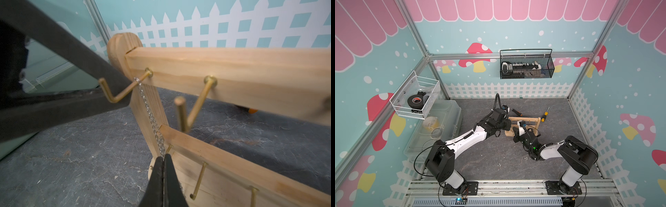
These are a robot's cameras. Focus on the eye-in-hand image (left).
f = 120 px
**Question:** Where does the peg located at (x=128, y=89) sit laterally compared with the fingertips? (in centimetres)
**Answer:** Roughly 2.3 cm to the left for the peg located at (x=128, y=89).

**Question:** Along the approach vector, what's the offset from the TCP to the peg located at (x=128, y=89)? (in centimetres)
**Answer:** Around 0.9 cm forward.

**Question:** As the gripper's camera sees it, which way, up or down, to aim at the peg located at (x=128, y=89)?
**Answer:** Camera frame says up.

